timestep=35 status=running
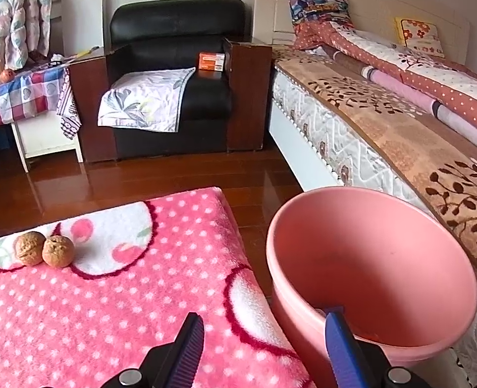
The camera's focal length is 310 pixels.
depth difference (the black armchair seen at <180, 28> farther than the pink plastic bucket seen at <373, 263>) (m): 1.19
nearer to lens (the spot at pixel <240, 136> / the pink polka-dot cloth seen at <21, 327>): pink polka-dot cloth seen at <21, 327>
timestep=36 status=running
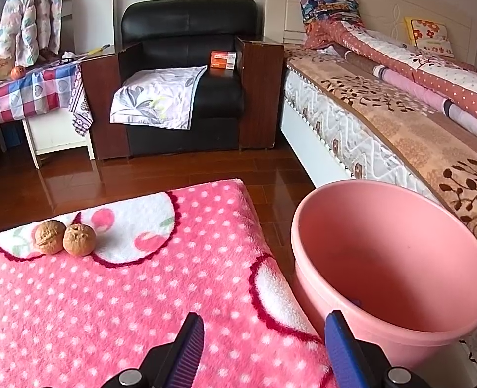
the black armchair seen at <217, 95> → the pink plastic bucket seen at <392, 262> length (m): 1.13
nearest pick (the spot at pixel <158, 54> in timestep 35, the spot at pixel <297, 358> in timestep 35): spot at pixel <297, 358> in timestep 35
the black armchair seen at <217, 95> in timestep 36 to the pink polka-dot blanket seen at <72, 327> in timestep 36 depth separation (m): 1.11
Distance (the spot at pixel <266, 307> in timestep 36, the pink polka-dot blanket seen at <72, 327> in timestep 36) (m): 0.17
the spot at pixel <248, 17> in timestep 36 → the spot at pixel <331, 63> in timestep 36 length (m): 0.76
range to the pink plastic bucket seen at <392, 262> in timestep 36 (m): 0.39
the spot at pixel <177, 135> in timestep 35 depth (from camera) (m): 1.42
